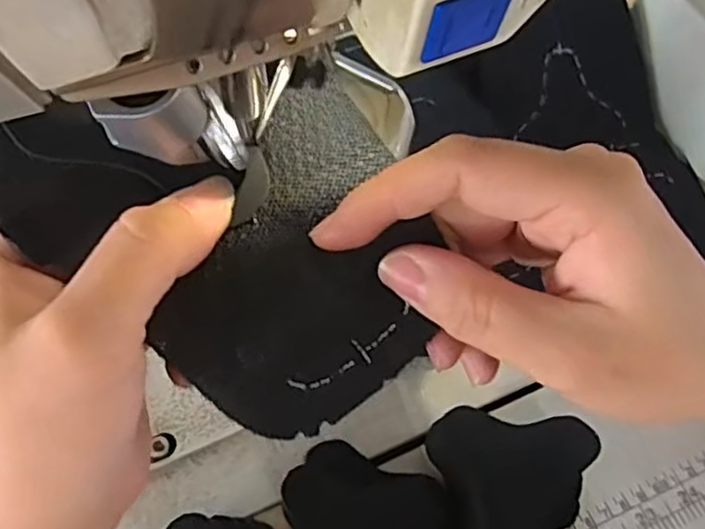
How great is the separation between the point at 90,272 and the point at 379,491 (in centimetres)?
19.6

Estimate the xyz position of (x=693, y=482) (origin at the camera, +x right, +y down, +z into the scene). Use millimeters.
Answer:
(174, 111, 333)

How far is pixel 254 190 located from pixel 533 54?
0.810 feet

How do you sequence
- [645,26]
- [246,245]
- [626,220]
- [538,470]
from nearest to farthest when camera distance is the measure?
[626,220]
[246,245]
[538,470]
[645,26]

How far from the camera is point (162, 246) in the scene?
6.37 inches

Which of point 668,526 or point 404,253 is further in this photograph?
point 668,526

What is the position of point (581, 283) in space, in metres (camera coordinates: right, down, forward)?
(0.059, 0.005, 0.170)

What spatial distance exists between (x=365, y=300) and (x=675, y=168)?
285 mm

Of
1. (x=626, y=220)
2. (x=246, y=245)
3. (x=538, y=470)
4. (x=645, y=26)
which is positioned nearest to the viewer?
(x=626, y=220)

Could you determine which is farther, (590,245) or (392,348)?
(392,348)

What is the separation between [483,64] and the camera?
0.37 meters

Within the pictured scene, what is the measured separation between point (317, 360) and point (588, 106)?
10.78 inches

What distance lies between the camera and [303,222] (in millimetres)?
186

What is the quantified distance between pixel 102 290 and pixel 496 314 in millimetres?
94

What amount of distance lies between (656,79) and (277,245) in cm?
30.2

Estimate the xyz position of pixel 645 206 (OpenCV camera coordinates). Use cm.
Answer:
(7.3, -1.4, 16.3)

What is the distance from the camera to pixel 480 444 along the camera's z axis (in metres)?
0.30

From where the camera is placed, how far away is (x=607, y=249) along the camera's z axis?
0.532 feet

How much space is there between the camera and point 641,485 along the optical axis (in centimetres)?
33.3

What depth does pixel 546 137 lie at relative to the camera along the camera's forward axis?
0.38 meters

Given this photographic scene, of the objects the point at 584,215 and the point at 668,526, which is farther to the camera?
the point at 668,526

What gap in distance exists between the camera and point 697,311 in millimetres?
170

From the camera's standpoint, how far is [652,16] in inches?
14.73
